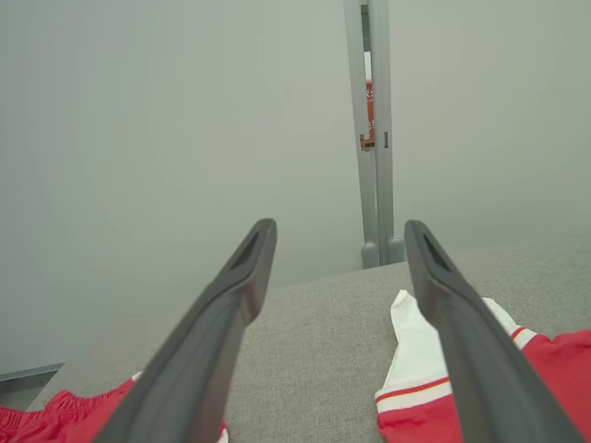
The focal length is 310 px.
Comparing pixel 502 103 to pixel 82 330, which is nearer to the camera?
pixel 502 103

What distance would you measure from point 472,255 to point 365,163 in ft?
1.041

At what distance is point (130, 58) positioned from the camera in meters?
0.556

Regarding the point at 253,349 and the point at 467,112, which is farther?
the point at 467,112

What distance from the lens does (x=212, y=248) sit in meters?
0.713

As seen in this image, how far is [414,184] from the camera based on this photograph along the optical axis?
27.01 inches

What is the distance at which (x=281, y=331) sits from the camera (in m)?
0.348

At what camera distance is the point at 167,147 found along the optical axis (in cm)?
62.1

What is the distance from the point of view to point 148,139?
61.3 centimetres

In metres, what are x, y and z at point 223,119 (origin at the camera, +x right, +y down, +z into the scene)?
(-0.135, -0.196, 0.606)

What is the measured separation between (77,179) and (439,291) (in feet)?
2.387

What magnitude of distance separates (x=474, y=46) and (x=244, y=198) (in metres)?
0.565

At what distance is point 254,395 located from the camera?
0.928ft

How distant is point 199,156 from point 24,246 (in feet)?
1.349

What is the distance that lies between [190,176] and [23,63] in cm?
32.4

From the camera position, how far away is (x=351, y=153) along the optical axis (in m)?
0.649

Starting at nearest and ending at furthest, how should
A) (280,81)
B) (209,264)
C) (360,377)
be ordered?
(360,377) < (280,81) < (209,264)

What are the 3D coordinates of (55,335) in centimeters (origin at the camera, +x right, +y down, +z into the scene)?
(-55.9, 26.7, 77.3)

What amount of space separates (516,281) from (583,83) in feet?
2.012

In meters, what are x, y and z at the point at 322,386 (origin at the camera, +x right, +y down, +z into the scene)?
(0.024, 0.146, 0.276)

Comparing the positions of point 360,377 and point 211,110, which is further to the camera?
point 211,110

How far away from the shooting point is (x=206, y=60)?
1.853 feet

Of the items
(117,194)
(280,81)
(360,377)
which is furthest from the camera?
(117,194)
